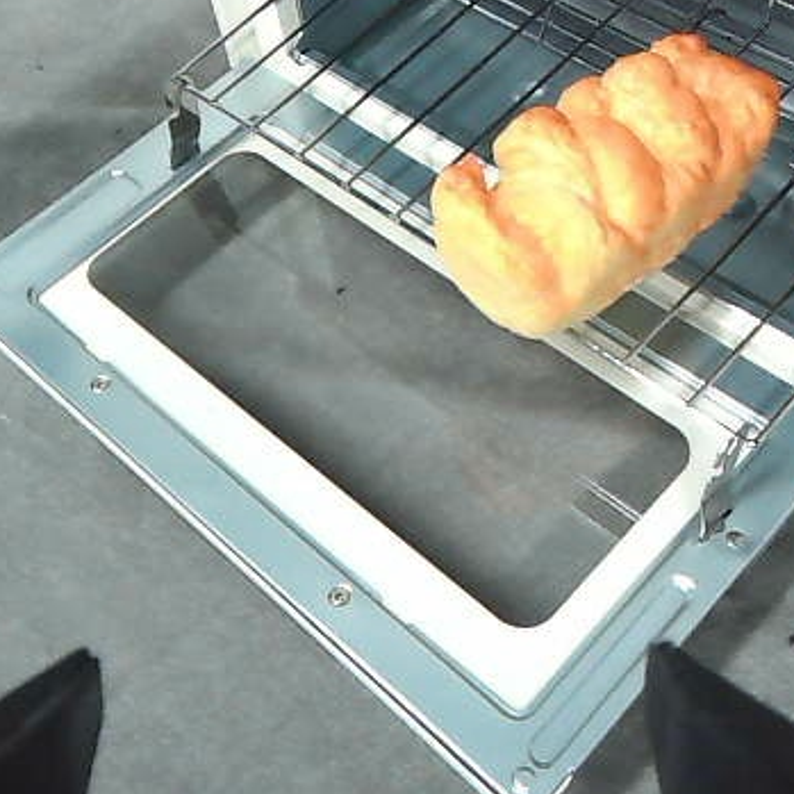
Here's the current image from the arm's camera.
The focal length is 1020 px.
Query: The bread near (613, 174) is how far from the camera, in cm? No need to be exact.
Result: The bread near (613, 174) sits about 29 centimeters away.
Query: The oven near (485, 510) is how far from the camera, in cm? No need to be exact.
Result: The oven near (485, 510) sits about 37 centimeters away.
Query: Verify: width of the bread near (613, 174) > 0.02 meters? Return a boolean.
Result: true
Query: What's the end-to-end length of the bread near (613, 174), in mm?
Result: 104 millimeters, roughly.
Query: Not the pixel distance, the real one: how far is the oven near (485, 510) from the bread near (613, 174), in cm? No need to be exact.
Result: roughly 13 centimeters
